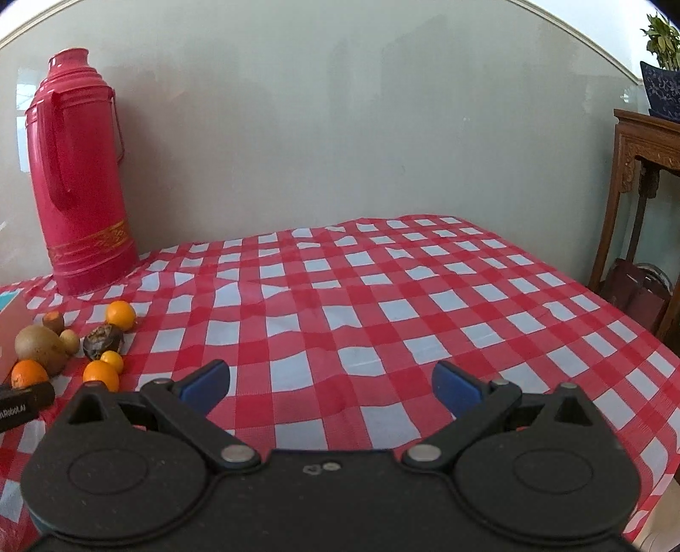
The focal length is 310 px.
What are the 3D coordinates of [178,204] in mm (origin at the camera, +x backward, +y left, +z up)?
(-478, 261, 140)

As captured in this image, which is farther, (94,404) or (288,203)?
(288,203)

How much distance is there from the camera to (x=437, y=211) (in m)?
0.590

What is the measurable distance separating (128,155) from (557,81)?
94.2 centimetres

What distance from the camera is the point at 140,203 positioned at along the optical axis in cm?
45.9

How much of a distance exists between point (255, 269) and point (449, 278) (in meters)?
0.236

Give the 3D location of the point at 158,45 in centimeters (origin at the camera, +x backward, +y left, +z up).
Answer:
(-34.7, 28.7, 40.0)

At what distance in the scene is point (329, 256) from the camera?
41.4 centimetres

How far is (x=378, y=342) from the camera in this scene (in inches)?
10.05

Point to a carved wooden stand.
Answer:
(646,170)

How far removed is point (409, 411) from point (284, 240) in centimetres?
34.9

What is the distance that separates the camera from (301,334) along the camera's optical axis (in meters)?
0.266

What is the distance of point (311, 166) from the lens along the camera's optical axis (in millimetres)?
505

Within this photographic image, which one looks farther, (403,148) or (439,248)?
(403,148)

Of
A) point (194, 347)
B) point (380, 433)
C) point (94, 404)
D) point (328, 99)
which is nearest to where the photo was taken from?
point (94, 404)

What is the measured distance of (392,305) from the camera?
1.001 ft

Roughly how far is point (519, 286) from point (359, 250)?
21.6 centimetres

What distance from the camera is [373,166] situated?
528 mm
